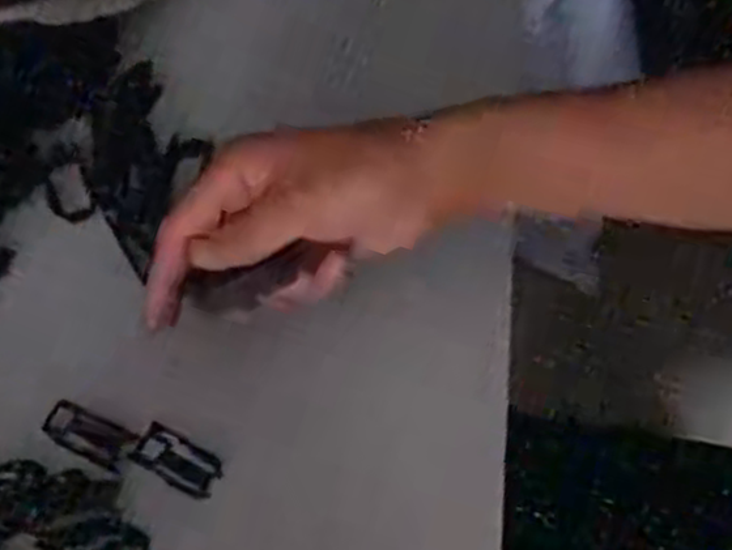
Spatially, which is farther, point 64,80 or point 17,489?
point 64,80

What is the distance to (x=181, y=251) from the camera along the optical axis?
0.412 metres

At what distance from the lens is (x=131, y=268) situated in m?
0.465

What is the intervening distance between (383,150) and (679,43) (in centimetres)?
12.9

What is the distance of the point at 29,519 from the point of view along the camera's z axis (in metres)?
0.406

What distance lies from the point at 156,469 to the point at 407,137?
179 mm

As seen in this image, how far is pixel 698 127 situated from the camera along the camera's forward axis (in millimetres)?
405

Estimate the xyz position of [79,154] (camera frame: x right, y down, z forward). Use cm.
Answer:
(-14.9, -6.2, 49.9)

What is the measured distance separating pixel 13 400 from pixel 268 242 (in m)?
0.137

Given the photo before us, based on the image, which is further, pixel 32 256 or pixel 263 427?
pixel 32 256

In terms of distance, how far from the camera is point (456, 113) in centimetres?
41.2

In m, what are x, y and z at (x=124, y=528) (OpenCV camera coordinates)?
(-0.100, 0.105, 0.403)

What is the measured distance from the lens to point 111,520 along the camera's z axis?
405 millimetres

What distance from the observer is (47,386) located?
0.437m

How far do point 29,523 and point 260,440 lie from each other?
101mm

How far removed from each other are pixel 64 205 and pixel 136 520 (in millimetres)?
171

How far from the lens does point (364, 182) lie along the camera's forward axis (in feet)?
1.375

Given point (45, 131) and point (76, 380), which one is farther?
point (45, 131)

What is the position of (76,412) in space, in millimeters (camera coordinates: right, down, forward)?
(-128, 61, 429)

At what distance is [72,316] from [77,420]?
5.4 cm

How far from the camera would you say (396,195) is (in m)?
0.421
